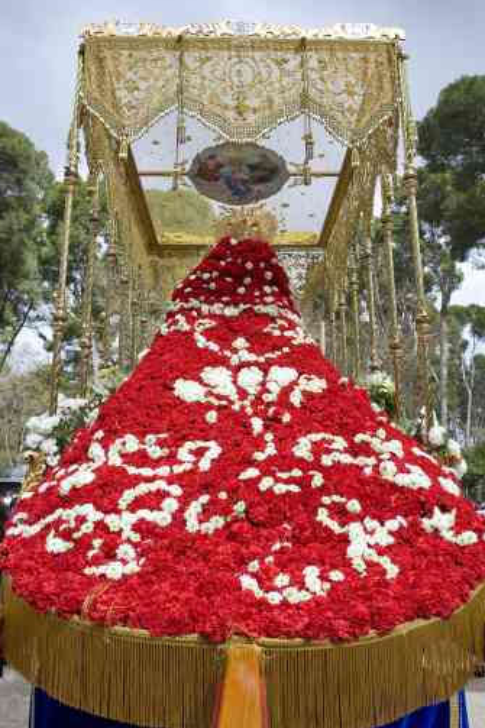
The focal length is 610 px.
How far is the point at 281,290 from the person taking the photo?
149 inches

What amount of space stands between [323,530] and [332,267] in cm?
827

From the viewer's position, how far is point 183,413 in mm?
2855

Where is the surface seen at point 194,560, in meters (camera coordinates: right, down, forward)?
(-0.16, 0.67, 2.08)

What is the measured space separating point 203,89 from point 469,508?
5.17m

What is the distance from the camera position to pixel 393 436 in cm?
296

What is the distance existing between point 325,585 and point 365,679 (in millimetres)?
286

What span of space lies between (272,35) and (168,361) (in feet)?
13.9

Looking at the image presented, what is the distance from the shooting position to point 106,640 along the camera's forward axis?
184cm

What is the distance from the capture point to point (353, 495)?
93.8 inches

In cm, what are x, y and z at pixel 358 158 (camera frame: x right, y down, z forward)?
(135, -239, 704)

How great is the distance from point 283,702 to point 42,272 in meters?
22.4

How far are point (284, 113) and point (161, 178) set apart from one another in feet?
8.18

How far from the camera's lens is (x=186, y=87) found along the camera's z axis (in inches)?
244

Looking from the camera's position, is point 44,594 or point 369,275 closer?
point 44,594

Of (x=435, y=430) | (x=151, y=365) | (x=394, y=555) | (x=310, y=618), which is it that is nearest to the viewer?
(x=310, y=618)

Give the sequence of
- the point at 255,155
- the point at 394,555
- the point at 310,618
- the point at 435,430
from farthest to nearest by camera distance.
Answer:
the point at 255,155, the point at 435,430, the point at 394,555, the point at 310,618

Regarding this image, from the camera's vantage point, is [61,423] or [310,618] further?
[61,423]

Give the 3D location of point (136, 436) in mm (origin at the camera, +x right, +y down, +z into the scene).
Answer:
(-475, 325, 2741)

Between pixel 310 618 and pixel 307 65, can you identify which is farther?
pixel 307 65

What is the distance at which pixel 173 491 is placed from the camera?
2.38 meters

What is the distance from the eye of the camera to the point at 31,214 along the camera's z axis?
63.4ft

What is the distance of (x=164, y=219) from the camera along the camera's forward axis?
993cm
